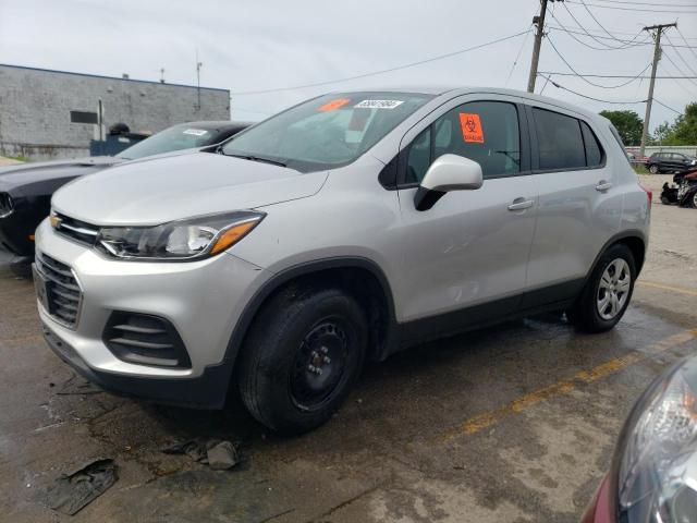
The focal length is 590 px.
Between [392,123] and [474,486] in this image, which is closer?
[474,486]

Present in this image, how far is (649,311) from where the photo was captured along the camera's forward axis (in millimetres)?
5625

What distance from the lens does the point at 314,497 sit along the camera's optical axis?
2.47 meters

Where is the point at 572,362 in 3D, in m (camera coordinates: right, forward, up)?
(1.57, 4.15, -0.71)

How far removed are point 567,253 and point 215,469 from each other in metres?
2.70

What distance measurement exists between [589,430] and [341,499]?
59.4 inches

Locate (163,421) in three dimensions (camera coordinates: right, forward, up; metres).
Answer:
(-0.94, 3.02, -0.81)

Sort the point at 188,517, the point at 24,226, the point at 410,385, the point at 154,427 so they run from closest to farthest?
the point at 188,517 < the point at 154,427 < the point at 410,385 < the point at 24,226

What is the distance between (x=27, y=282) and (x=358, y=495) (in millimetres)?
4116

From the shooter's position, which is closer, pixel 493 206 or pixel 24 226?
pixel 493 206

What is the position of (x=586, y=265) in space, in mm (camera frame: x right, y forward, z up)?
(1706, 4246, -27)

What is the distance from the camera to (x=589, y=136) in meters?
4.35

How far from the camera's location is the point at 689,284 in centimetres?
687

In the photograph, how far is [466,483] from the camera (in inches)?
103

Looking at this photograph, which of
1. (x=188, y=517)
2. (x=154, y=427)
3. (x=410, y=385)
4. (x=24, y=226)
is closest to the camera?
(x=188, y=517)

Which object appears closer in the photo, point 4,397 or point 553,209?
point 4,397

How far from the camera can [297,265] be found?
2.59m

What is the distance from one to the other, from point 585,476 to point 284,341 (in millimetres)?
1531

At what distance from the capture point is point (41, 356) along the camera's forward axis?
3746 millimetres

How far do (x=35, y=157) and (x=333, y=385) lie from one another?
32452 millimetres

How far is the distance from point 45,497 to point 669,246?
380 inches

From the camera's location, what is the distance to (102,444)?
9.18ft

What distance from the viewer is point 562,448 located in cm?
299
